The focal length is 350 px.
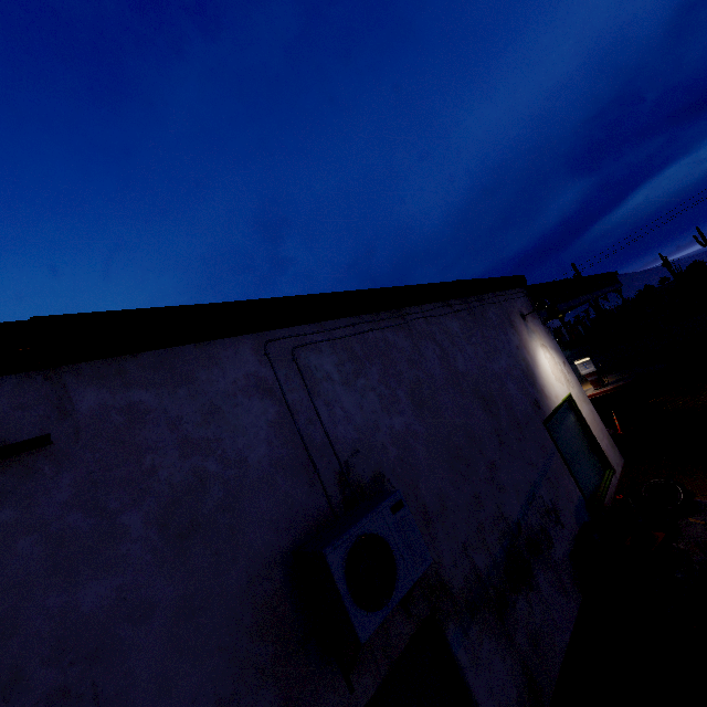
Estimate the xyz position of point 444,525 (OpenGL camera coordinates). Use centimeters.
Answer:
(85, -161, -330)

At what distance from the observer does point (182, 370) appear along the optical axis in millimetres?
2395

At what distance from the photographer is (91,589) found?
170 centimetres

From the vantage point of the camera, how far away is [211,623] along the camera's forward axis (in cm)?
193

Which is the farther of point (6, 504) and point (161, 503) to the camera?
point (161, 503)

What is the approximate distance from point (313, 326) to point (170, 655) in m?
2.41

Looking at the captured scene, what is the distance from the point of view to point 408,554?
2.40 m

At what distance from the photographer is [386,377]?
3.65 metres

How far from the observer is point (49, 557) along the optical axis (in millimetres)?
1655

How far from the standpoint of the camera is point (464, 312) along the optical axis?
5.39 m

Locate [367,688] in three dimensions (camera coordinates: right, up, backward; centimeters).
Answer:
(9, -217, -229)

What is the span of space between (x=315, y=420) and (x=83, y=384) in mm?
1554

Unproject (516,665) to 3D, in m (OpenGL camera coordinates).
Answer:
(1.45, -2.78, -3.14)

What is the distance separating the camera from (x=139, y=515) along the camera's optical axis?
1.93 m

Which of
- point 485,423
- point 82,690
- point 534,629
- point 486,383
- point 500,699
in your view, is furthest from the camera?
point 486,383

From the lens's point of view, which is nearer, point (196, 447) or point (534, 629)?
point (196, 447)

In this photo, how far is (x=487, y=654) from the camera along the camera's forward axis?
3.00m

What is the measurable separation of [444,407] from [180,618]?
3054 mm

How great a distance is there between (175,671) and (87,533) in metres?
0.81

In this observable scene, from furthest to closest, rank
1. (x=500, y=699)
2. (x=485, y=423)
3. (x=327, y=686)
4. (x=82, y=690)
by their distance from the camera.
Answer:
(x=485, y=423)
(x=500, y=699)
(x=327, y=686)
(x=82, y=690)

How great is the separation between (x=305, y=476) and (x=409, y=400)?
4.95ft

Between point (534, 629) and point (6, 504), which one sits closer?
point (6, 504)

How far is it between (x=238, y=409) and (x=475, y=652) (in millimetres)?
2803
